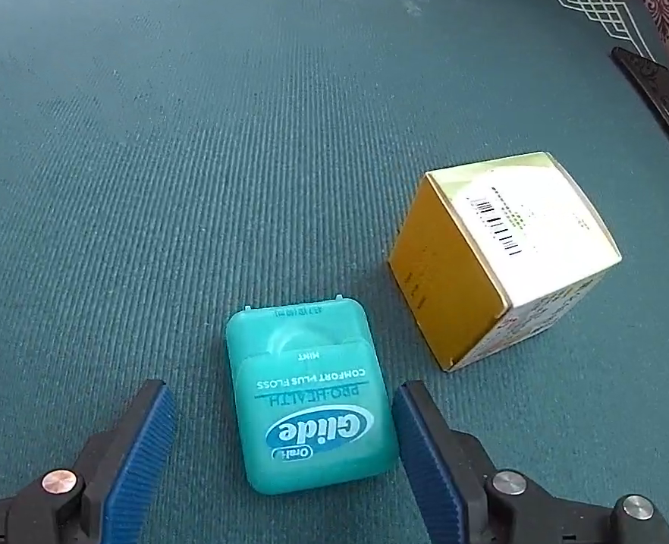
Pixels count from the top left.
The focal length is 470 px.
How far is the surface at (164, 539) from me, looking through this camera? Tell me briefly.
I'd say 10.1 centimeters.

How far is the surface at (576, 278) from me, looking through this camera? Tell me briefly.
I'd say 11.2 centimeters.

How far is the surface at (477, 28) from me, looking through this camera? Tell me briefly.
I'd say 27.4 centimeters.

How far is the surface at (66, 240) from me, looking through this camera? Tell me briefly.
I'd say 14.2 centimeters.

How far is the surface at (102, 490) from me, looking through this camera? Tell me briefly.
I'd say 6.9 centimeters.

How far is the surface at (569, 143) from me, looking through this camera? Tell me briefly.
I'd say 22.1 centimeters.

